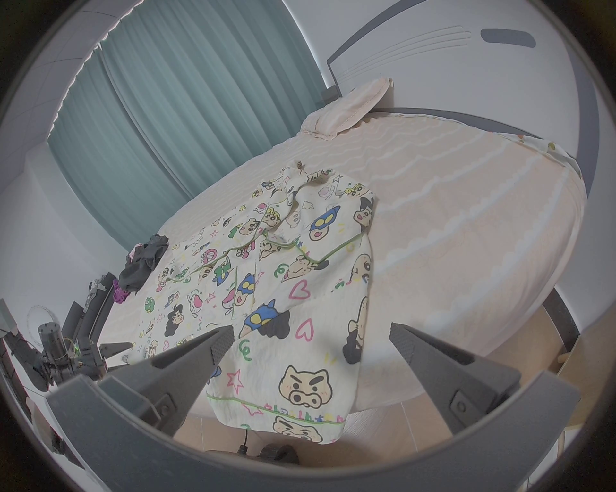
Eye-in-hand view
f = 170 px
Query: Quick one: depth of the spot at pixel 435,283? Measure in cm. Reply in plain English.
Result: The distance from the camera to the spot at pixel 435,283 is 12.5 centimeters.
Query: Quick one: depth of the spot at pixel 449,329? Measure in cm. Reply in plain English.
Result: The distance from the camera to the spot at pixel 449,329 is 9.8 centimeters.
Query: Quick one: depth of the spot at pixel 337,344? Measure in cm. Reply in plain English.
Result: The distance from the camera to the spot at pixel 337,344 is 12.7 centimeters.
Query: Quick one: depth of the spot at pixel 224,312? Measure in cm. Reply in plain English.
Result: The distance from the camera to the spot at pixel 224,312 is 21.1 centimeters.
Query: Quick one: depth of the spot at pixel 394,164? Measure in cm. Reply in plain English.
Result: The distance from the camera to the spot at pixel 394,164 is 28.3 centimeters.
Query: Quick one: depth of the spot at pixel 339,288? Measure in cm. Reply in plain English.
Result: The distance from the camera to the spot at pixel 339,288 is 15.5 centimeters.
